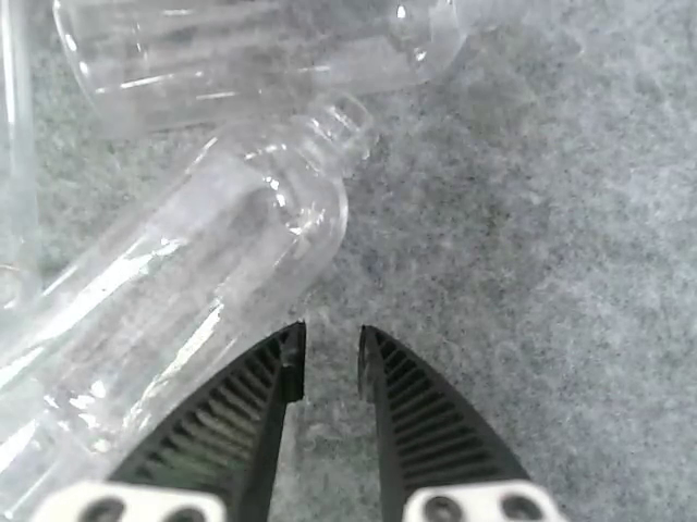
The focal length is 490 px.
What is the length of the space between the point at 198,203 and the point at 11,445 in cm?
7.5

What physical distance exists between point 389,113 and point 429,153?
1.7 cm

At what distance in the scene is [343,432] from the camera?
0.441ft

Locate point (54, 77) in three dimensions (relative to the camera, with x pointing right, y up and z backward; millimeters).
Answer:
(-85, 52, -137)

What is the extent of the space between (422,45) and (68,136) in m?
0.104

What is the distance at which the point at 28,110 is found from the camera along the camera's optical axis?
0.136 m

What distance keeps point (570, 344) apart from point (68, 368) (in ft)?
0.453

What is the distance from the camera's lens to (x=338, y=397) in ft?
0.444

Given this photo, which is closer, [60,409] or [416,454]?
[416,454]

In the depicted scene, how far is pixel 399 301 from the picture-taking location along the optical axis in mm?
139

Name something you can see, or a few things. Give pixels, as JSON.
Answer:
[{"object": "clear bottle", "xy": [208, 273]}]

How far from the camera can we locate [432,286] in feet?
0.461

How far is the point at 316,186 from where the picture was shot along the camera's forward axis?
0.461 feet

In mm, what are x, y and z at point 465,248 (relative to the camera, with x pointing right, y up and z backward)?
(31, 4, -142)

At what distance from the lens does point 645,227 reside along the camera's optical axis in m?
0.147

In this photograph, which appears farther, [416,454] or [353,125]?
[353,125]

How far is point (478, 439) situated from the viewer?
0.090 meters
